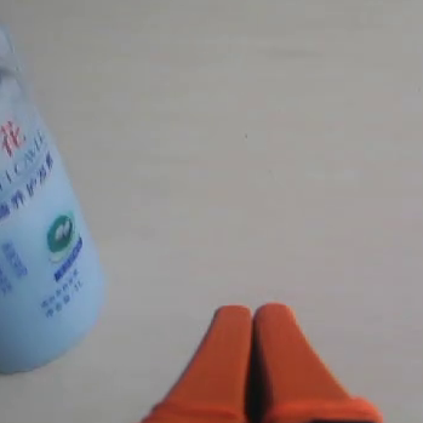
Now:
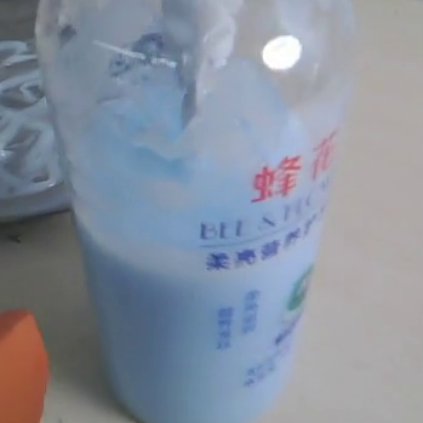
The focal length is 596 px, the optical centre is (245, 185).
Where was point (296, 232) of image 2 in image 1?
[18, 194]
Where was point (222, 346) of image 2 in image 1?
[6, 290]
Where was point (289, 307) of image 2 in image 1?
[51, 249]
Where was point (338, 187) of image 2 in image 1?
[139, 155]
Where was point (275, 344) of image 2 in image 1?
[57, 279]
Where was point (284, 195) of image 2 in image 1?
out of view
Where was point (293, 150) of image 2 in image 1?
out of view
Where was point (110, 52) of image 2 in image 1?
out of view
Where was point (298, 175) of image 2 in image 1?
out of view
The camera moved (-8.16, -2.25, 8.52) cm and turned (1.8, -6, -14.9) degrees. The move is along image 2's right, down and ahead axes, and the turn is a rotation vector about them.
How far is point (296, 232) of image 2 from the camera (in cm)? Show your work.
Same point in image 1: (18, 194)
Lens distortion: small
With the camera's turn undone = (18, 194) rotated by (-1.8, 6, 14.9) degrees = (89, 163)
Disparity in x = 89 - 296 = -207 px
Pixels from centre = 89 - 245 = -156 px
Depth = (focal length · move right - pixels from centre · move ahead) / disparity = (596 · (-8.16) - (-156) · 8.52) / (-207) = (-4863.36 - (-1329.12)) / (-207) = -3534.24 / (-207) = 17.1 cm
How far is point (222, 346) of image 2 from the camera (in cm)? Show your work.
Same point in image 1: (6, 290)
Lens distortion: small
With the camera's turn undone = (6, 290) rotated by (-1.8, 6, 14.9) degrees = (54, 250)
Disparity in x = 54 - 222 = -168 px
Pixels from centre = 54 - 245 = -191 px
Depth = (focal length · move right - pixels from centre · move ahead) / disparity = (596 · (-8.16) - (-191) · 8.52) / (-168) = (-4863.36 - (-1627.32)) / (-168) = -3236.04 / (-168) = 19.3 cm
